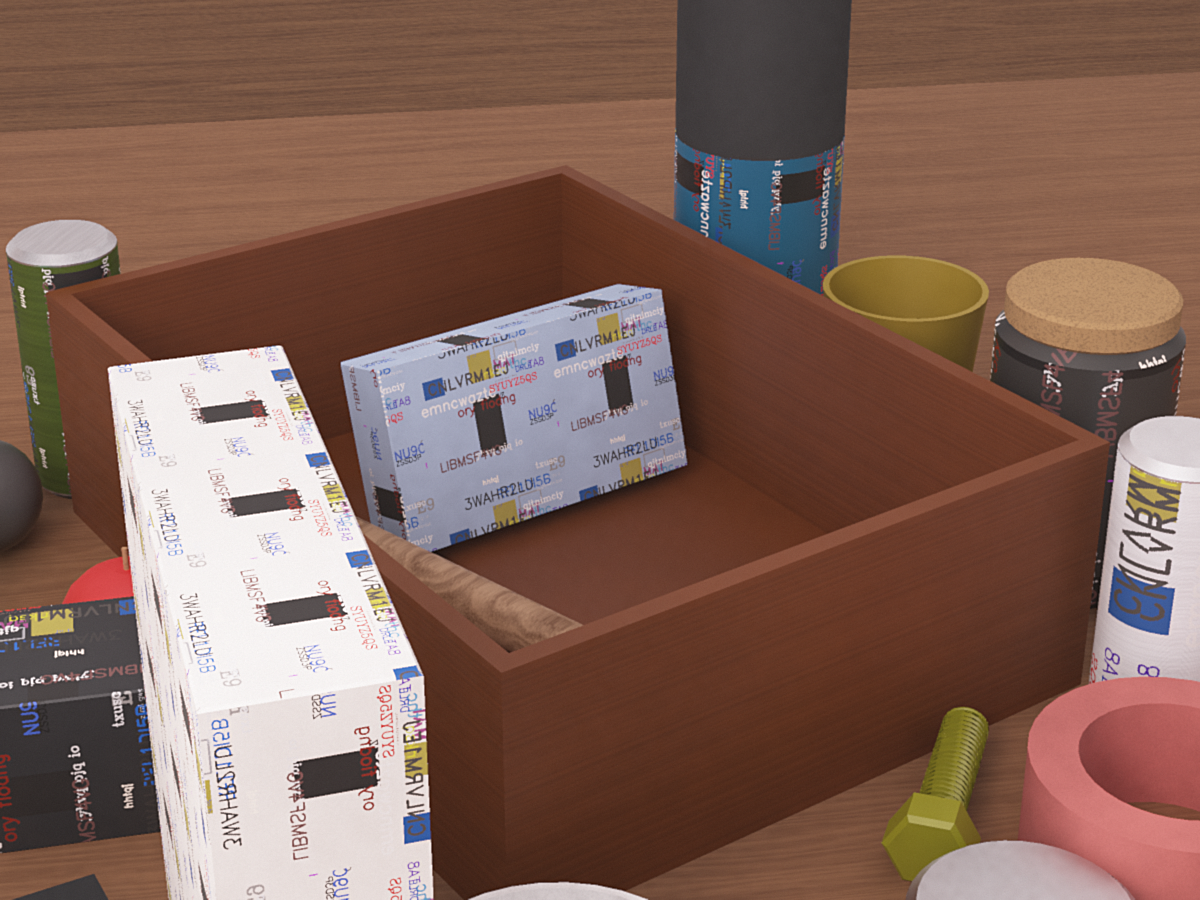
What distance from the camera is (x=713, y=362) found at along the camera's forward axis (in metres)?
1.127

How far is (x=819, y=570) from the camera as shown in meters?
0.843

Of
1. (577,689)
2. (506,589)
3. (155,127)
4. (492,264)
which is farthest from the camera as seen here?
(155,127)

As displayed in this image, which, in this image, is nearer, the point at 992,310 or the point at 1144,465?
the point at 1144,465

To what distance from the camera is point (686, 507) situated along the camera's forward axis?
1110 millimetres

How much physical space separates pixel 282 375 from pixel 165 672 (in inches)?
4.15

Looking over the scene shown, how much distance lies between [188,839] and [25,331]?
0.528 metres

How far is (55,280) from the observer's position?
3.485ft

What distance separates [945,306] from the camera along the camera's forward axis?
3.632 feet

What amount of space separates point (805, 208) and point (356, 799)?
65.4 centimetres

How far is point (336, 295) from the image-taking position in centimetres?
114.3

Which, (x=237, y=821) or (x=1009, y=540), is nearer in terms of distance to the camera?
(x=237, y=821)

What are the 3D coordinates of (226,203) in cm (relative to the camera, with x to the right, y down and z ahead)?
(-25.0, -16.5, 148.5)

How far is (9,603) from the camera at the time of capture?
3.394 ft

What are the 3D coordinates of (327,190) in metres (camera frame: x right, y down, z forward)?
(-0.185, -0.176, 1.507)

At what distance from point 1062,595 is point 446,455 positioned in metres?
0.296

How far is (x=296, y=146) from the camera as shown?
1.584m
